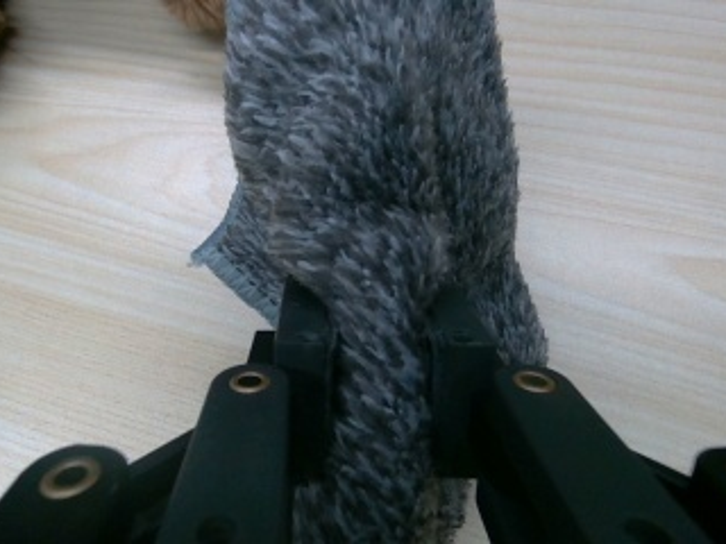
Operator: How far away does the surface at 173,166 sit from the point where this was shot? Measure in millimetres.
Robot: Somewhere near 193 mm.
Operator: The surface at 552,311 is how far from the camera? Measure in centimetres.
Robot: It's about 16.7 cm away.
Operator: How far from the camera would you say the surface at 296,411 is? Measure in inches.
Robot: 2.9 in.
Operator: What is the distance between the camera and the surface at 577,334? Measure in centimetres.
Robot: The camera is 16.4 cm from the surface at 577,334.
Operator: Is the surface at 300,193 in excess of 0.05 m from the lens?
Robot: yes
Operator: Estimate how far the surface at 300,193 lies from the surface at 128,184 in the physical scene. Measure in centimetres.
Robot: Approximately 14.2 cm.
